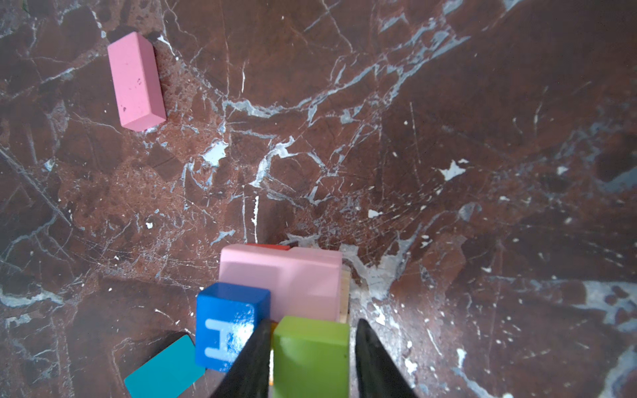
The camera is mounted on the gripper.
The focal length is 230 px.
**Question:** distance from camera to the green cube seen at <310, 344> (inches)? Reply in plain English.
**Answer:** About 3.4 inches.

**Question:** What's the actual width across the pink block seen at <131, 54> (inches)? Reply in plain English.
**Answer:** I'd estimate 1.3 inches.

**Question:** Given the blue cube seen at <233, 307> and the pink block seen at <131, 54>, return the one farther from the camera. Reply in plain English.
**Answer:** The pink block is further.

